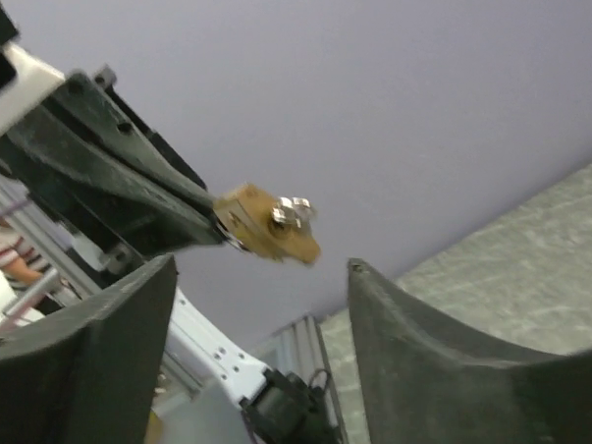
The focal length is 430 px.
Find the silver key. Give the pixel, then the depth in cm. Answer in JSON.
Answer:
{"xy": [294, 213], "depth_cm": 14.7}

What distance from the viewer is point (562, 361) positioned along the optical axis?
43mm

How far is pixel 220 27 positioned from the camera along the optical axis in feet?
2.17

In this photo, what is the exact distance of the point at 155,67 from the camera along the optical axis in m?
0.67

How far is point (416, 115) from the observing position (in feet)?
2.45

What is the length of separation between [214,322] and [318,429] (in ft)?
1.13

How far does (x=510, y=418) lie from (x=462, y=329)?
0.115ft

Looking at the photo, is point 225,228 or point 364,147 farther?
point 364,147

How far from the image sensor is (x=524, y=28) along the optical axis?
71.0 cm

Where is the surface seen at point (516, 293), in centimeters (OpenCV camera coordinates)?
(32.4, 10.4, 64.0)

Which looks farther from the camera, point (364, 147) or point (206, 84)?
point (364, 147)

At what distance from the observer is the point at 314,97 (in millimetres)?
715

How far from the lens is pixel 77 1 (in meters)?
0.62

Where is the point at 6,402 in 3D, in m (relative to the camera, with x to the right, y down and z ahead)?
(-0.039, 0.024, 0.056)

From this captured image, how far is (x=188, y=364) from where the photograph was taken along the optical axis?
2.922 ft

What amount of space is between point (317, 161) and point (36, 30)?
1.627 ft

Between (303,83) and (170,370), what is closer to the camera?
(303,83)

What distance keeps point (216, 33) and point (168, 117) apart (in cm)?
15.6
